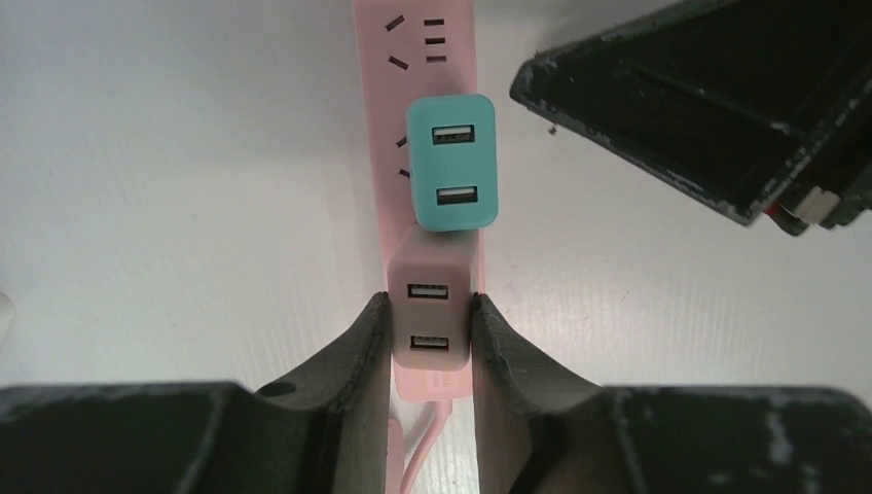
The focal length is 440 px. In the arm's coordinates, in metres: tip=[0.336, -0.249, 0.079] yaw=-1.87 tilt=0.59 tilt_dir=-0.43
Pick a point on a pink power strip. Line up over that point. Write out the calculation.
Pink power strip: at (415, 33)
Where the gripper would land: (433, 301)
Error right in the picture ≈ -0.002 m
Error up in the picture ≈ 0.089 m
Picture right, in the arm's axes = (cos(yaw), sin(yaw)) = (cos(-1.87), sin(-1.87)) = (-0.295, -0.956)
Picture up, in the arm's axes = (-sin(yaw), cos(yaw)) = (0.956, -0.295)
Move = error right × picture right + error up × picture up = -0.002 × (-0.295, -0.956) + 0.089 × (0.956, -0.295) = (0.086, -0.024) m
Target = tip + move = (0.336, -0.249) + (0.086, -0.024) = (0.422, -0.273) m
Length of the move = √(0.086² + (-0.024)²) = 0.089 m
Lined up before the move (within 0.02 m)? 0.089 ≥ 0.02, so no
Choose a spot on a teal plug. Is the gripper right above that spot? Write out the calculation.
Teal plug: at (449, 120)
Where the gripper would land: (433, 301)
Error right in the picture ≈ 0.005 m
Error up in the picture ≈ 0.059 m
Picture right, in the arm's axes = (cos(yaw), sin(yaw)) = (cos(-1.87), sin(-1.87)) = (-0.295, -0.956)
Picture up, in the arm's axes = (-sin(yaw), cos(yaw)) = (0.956, -0.295)
Move = error right × picture right + error up × picture up = 0.005 × (-0.295, -0.956) + 0.059 × (0.956, -0.295) = (0.055, -0.022) m
Target = tip + move = (0.336, -0.249) + (0.055, -0.022) = (0.391, -0.271) m
Length of the move = √(0.055² + (-0.022)²) = 0.059 m
Lined up (within 0.02 m)? 0.059 ≥ 0.02, so no
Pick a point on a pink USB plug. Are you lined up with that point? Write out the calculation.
Pink USB plug: at (431, 268)
Where the gripper would land: (433, 301)
Error right in the picture ≈ -0.001 m
Error up in the picture ≈ 0.017 m
Picture right, in the arm's axes = (cos(yaw), sin(yaw)) = (cos(-1.87), sin(-1.87)) = (-0.295, -0.956)
Picture up, in the arm's axes = (-sin(yaw), cos(yaw)) = (0.956, -0.295)
Move = error right × picture right + error up × picture up = -0.001 × (-0.295, -0.956) + 0.017 × (0.956, -0.295) = (0.017, -0.004) m
Target = tip + move = (0.336, -0.249) + (0.017, -0.004) = (0.353, -0.253) m
Length of the move = √(0.017² + (-0.004)²) = 0.017 m
Lined up (within 0.02 m)? 0.017 < 0.02, so yes
